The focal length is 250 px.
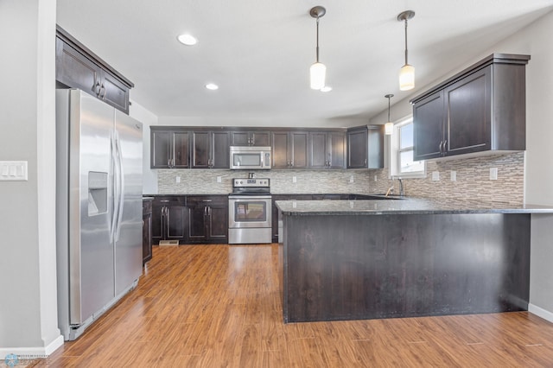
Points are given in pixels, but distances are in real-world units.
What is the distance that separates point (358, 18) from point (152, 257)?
3.78 m

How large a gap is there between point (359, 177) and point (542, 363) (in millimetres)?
3983

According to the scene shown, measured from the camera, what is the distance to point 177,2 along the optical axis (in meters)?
1.82

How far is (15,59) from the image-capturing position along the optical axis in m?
1.49

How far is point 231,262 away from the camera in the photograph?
11.1ft

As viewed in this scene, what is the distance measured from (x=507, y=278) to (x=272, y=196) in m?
3.28

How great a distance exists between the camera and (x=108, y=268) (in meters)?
1.98

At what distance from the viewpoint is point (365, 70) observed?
2943 millimetres

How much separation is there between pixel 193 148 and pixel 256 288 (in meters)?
3.13

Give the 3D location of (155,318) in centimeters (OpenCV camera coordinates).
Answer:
(-96, 107, 196)

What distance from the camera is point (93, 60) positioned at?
2.04m

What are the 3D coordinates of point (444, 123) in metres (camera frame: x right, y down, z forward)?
(1.70, -0.61, 2.50)

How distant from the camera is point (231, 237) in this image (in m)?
4.44

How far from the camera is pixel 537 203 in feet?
6.47

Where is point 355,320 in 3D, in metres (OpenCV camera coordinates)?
(0.62, 1.07, 1.93)

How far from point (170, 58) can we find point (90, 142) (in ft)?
4.51

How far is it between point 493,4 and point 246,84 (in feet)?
8.29

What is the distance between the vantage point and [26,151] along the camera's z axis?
1.50 metres

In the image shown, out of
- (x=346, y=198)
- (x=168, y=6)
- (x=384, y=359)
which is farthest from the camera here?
(x=346, y=198)

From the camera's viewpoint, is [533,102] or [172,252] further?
[172,252]

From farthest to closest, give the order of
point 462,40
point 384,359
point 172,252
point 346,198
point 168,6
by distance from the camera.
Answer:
1. point 346,198
2. point 172,252
3. point 462,40
4. point 168,6
5. point 384,359

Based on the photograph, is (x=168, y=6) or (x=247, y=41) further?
(x=247, y=41)

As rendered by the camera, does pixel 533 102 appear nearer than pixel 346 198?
Yes
